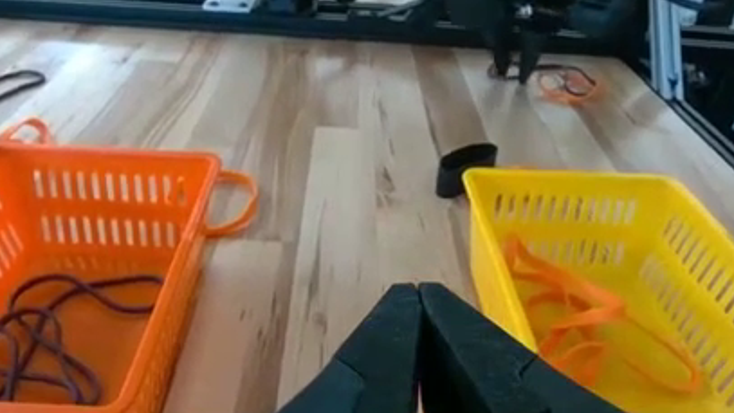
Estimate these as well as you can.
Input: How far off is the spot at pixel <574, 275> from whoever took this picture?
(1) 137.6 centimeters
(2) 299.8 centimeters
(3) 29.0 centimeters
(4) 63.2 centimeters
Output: (3)
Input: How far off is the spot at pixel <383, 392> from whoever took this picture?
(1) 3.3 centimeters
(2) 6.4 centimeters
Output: (2)
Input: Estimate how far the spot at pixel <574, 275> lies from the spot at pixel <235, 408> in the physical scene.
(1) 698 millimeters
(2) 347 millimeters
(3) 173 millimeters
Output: (3)
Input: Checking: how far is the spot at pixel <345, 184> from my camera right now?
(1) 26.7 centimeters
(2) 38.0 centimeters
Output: (2)
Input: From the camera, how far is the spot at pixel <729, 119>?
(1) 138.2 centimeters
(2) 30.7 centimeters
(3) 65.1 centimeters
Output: (3)
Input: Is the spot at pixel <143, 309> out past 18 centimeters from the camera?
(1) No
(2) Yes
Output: (2)
